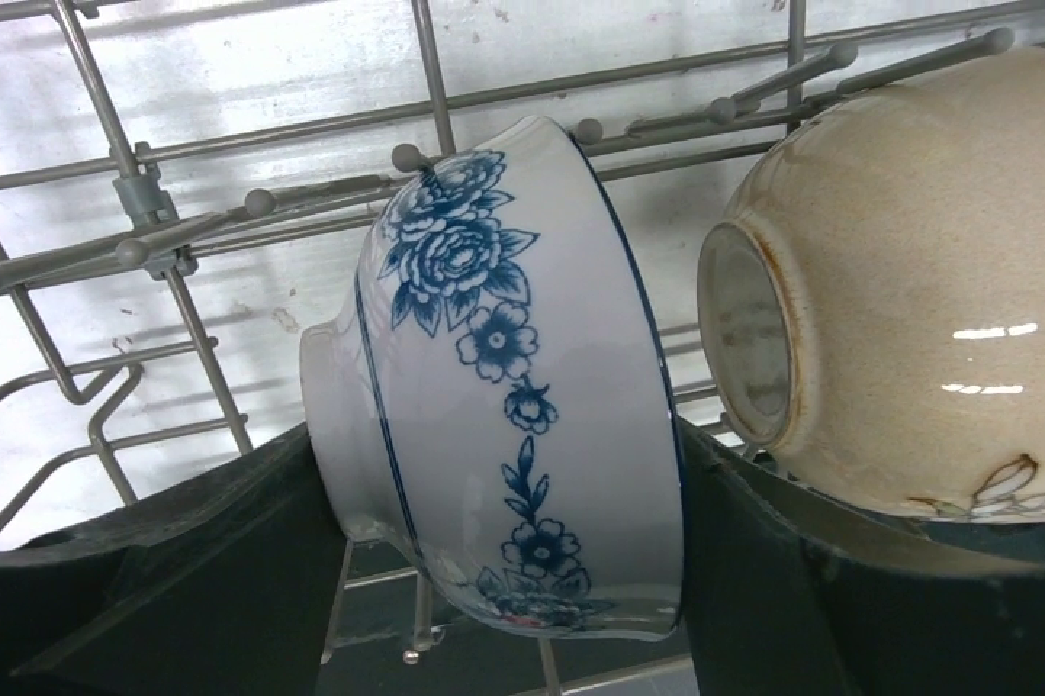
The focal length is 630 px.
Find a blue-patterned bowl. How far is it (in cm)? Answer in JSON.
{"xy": [510, 363], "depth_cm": 9.6}
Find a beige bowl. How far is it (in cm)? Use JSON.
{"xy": [931, 274], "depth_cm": 11.6}
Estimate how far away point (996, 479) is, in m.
0.123
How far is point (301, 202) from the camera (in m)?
0.206
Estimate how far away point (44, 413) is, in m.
0.241
